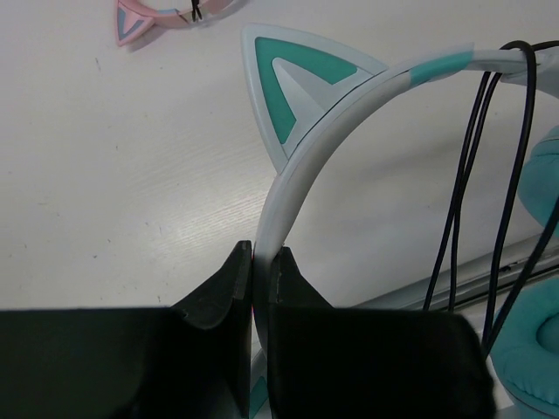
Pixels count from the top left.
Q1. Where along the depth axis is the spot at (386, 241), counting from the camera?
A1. 0.374 meters

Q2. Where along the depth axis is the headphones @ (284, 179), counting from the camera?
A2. 0.119 meters

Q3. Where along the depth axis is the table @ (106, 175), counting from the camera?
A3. 0.403 meters

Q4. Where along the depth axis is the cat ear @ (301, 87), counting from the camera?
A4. 0.117 meters

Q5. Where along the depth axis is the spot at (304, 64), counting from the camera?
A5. 0.117 meters

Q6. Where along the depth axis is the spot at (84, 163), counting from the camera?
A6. 0.405 meters

